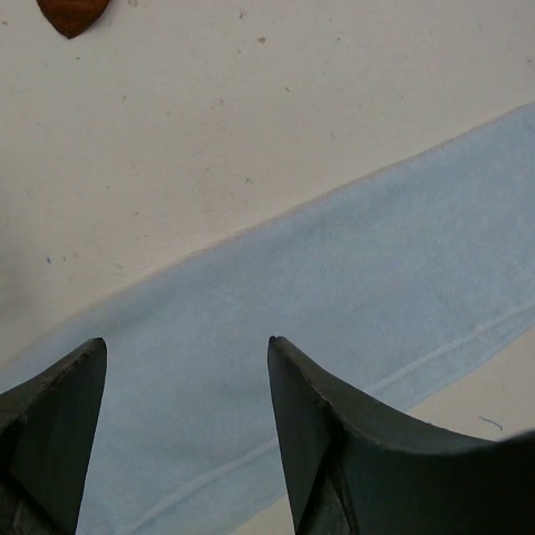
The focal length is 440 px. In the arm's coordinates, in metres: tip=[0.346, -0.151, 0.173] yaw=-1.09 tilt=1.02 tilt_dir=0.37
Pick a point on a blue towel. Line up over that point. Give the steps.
Blue towel: at (407, 275)
Where the gripper would land: (157, 345)
Gap right in the image ~ 0.201 m
Gap up in the image ~ 0.054 m
Image right, in the arm's axes = (cos(yaw), sin(yaw)) = (cos(-1.09), sin(-1.09)) = (0.462, -0.887)
Image up, in the arm's axes = (-sin(yaw), cos(yaw)) = (0.887, 0.462)
Move = gap right * image right + gap up * image up = 0.201 * (0.462, -0.887) + 0.054 * (0.887, 0.462) = (0.141, -0.153) m
Target = tip + move = (0.346, -0.151) + (0.141, -0.153) = (0.487, -0.304) m
Distance to move = sqrt(0.141**2 + (-0.153)**2) = 0.208 m
Lined up before moving (within 0.02 m)? 0.208 >= 0.02, so no
